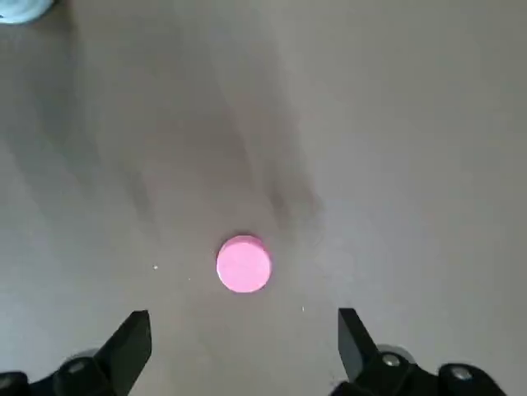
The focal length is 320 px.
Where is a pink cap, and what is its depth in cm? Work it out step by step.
Pixel: (244, 265)
Endpoints: (244, 234), (244, 292)
Span in pixels = 292 − 234 = 58 px
True span ≈ 4.1 cm
Distance from the camera = focal length × true span ÷ span in pixels = 320 × 4.1 ÷ 58 = 22.6 cm
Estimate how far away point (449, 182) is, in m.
0.22
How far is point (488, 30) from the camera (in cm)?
20.1
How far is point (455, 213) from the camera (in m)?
0.23
